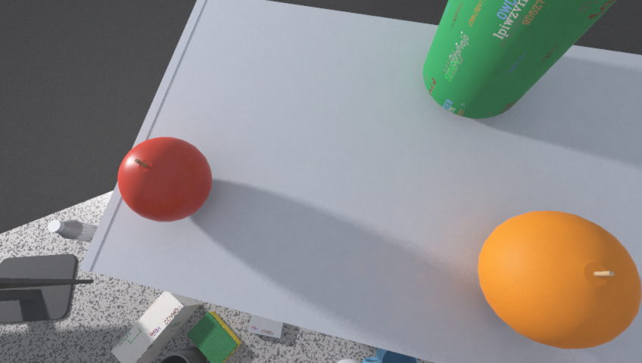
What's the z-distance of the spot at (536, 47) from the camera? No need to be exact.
19 cm.
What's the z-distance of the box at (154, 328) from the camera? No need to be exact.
74 cm.
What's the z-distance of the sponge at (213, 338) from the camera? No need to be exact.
79 cm.
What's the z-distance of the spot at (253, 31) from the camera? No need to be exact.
33 cm.
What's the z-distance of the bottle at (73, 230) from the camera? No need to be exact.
81 cm.
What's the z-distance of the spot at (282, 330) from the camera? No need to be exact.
81 cm.
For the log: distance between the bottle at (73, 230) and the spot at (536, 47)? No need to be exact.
99 cm.
